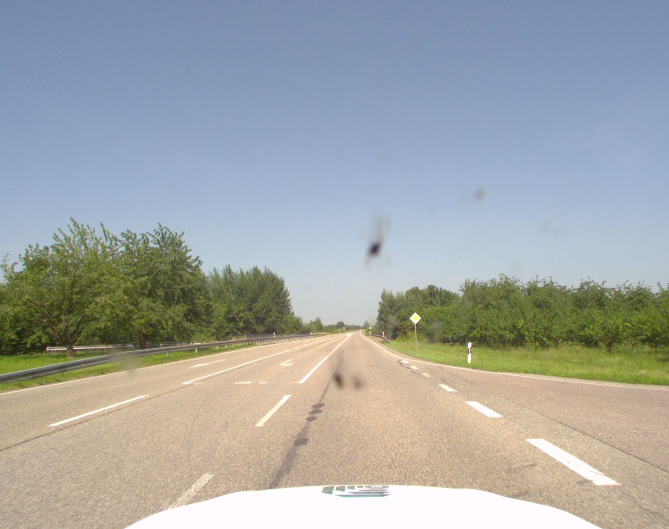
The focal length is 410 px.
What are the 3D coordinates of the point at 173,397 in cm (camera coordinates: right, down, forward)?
(-369, 302, 928)

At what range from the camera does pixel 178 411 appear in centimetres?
766

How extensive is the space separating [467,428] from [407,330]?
200 feet

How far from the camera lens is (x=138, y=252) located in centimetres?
3147

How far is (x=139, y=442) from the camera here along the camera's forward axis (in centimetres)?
553

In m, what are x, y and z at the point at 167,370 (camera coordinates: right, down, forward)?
(-6.55, 4.12, 16.01)

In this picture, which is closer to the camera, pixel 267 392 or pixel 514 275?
pixel 267 392

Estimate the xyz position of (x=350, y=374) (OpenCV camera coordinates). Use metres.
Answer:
(0.54, 3.71, 13.73)

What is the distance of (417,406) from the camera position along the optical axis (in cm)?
783

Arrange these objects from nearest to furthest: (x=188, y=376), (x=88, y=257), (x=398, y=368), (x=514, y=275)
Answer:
(x=188, y=376)
(x=398, y=368)
(x=88, y=257)
(x=514, y=275)

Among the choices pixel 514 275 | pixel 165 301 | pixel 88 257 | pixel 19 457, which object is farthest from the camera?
pixel 514 275

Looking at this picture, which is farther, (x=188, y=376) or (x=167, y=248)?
(x=167, y=248)

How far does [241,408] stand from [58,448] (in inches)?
126

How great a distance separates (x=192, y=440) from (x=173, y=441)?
249mm

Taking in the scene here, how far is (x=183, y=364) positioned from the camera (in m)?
18.8

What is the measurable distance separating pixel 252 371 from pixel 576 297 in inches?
2729

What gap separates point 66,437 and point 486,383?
977 centimetres

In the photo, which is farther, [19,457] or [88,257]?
[88,257]

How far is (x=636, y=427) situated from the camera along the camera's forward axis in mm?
5781

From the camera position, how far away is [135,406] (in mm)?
8202

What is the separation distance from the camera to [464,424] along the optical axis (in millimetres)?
6138

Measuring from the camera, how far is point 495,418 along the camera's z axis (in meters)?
6.52

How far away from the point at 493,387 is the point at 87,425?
29.3 feet
